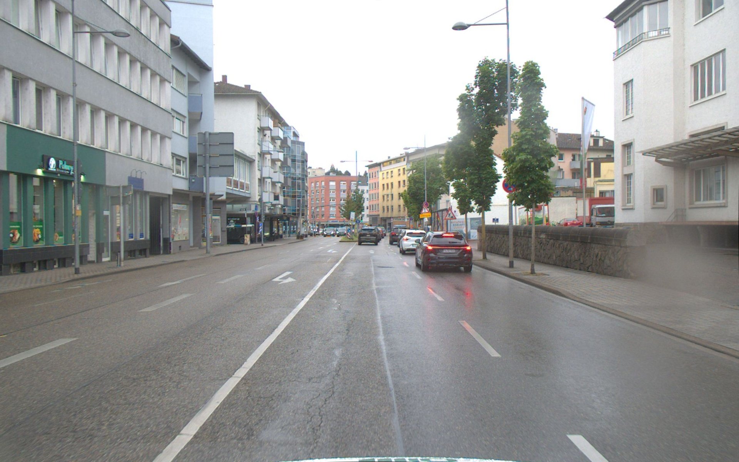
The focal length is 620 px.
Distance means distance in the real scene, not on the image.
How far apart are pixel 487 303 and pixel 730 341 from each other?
17.4 ft

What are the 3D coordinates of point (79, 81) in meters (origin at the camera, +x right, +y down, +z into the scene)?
(-12.83, -6.03, 26.98)

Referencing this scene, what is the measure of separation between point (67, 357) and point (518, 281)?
1428cm

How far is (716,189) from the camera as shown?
3346 cm

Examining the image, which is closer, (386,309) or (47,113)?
(386,309)

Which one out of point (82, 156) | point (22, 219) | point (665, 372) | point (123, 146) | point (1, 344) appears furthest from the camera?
point (123, 146)

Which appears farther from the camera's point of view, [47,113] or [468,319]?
[47,113]

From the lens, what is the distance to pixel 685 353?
26.6 feet

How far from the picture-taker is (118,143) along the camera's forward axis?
102 ft

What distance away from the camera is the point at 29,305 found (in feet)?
47.0

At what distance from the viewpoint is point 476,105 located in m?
28.1

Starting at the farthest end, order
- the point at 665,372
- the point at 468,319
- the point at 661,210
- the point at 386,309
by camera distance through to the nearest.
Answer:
the point at 661,210
the point at 386,309
the point at 468,319
the point at 665,372

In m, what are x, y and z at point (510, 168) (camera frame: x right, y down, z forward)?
(4.43, -1.86, 20.48)

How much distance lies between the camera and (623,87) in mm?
40055

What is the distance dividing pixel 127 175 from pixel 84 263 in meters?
5.96

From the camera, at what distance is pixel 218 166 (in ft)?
140

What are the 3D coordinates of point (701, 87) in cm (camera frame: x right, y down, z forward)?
(1813, -737, 3454)

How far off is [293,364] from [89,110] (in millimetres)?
24824

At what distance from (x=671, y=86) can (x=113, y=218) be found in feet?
103

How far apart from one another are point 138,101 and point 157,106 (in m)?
3.33

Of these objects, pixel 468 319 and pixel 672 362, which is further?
pixel 468 319

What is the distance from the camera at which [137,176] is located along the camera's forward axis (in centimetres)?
3351

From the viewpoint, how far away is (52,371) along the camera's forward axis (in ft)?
22.0
